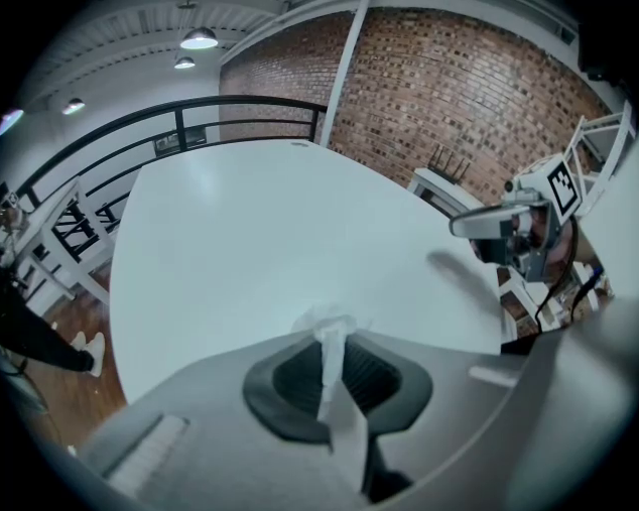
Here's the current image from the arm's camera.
Of the white table seen at [249, 240] and point [254, 120], the lower depth value goes to the white table seen at [249, 240].
As the crow flies, point [254, 120] to the white table seen at [249, 240] is 156.9 centimeters.
Between point [241, 326] and point [369, 131], the nearer to the camera turns out to be point [241, 326].
In this image, the depth of point [307, 293] is roughly 13.5 centimeters.
